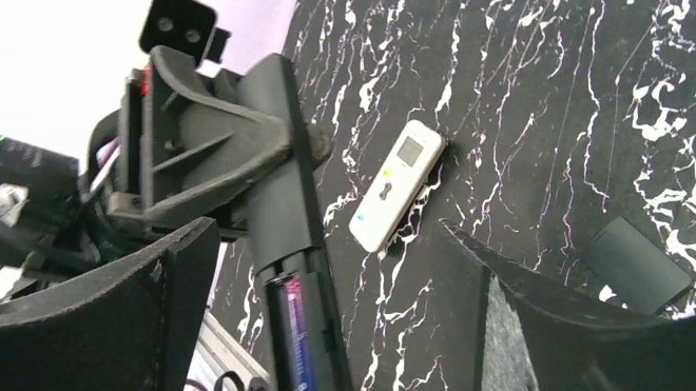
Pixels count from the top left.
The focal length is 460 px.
The gap from the gripper tips to the remote control at pixel 417,152 is around 290 millimetres.
